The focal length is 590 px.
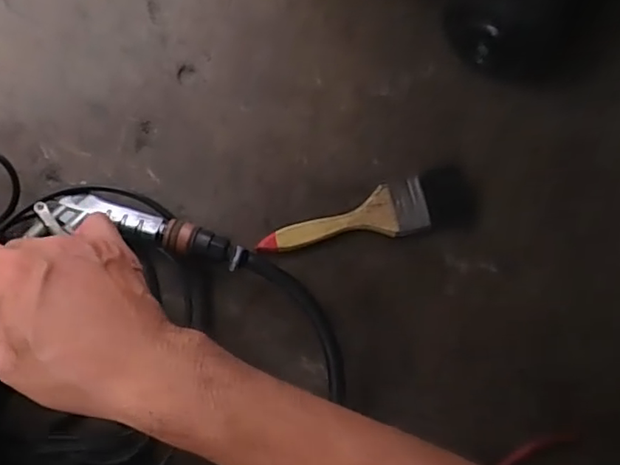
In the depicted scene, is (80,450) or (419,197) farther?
(419,197)

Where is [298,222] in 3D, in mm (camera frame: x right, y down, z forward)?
(-12, -8, 539)

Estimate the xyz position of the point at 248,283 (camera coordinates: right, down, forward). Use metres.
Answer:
(-0.056, 0.047, 0.532)

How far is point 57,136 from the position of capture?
0.521 m

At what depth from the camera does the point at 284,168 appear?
541 millimetres

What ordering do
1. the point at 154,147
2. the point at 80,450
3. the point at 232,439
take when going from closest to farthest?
the point at 232,439
the point at 80,450
the point at 154,147

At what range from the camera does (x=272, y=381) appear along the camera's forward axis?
28.1 cm

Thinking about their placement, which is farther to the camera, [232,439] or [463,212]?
[463,212]

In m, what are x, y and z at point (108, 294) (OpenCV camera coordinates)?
(-0.101, 0.031, 0.287)

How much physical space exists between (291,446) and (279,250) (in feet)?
0.912

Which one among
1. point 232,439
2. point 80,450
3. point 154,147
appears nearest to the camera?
point 232,439

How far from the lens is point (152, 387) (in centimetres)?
26.0

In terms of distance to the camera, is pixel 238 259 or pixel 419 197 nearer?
pixel 238 259

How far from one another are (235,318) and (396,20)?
0.312 m

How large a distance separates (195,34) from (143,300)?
1.086 ft

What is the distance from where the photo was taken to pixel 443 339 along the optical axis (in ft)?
1.800

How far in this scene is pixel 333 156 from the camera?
0.551 m

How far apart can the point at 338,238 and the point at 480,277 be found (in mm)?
134

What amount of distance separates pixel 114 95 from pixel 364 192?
24.3 cm

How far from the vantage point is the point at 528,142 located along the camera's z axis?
0.577m

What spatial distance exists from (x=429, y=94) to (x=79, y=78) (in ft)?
1.043

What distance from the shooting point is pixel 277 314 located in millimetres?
534

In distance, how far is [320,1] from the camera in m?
0.570
